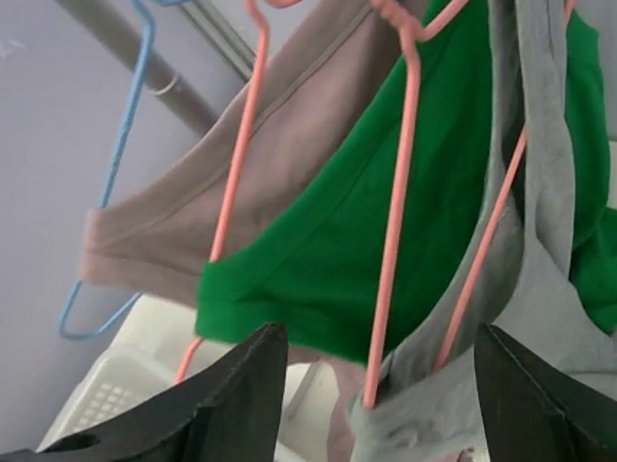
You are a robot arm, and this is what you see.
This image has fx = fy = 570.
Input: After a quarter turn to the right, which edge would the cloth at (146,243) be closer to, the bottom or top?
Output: top
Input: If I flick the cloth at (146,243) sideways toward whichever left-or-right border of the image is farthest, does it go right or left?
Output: right
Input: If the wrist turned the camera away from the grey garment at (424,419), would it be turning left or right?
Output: left
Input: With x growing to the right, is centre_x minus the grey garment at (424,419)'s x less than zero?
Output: yes
